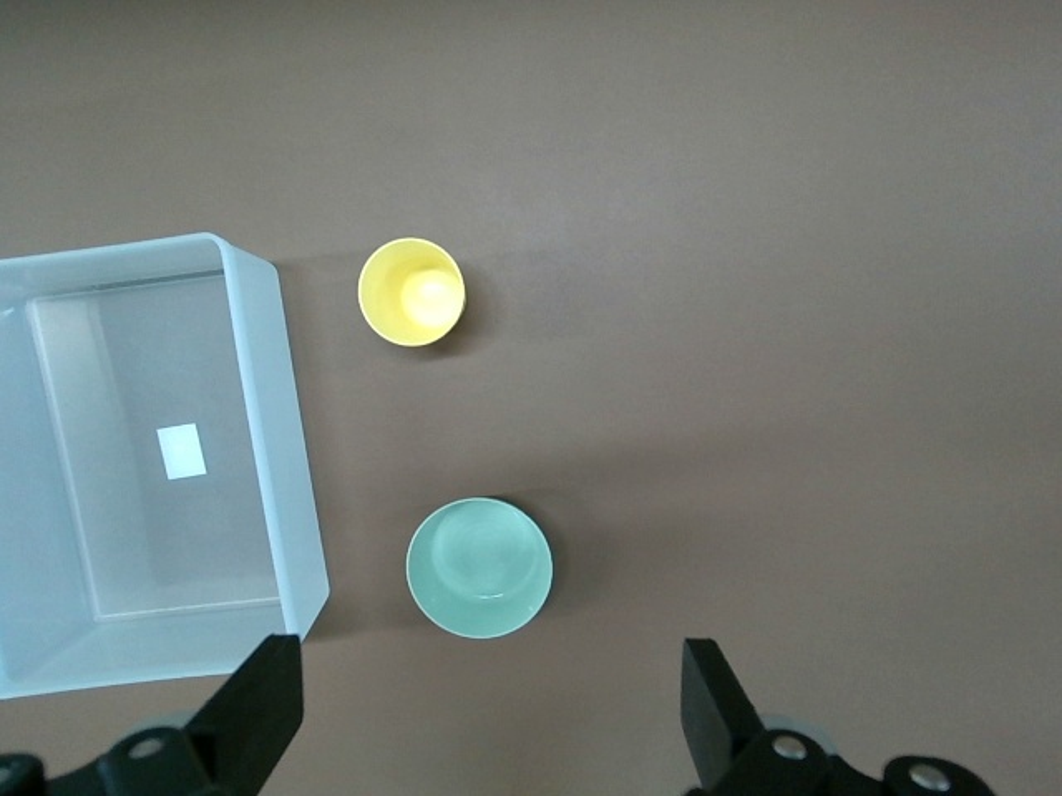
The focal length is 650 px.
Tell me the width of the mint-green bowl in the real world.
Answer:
12.4 cm
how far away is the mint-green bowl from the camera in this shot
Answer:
57.6 cm
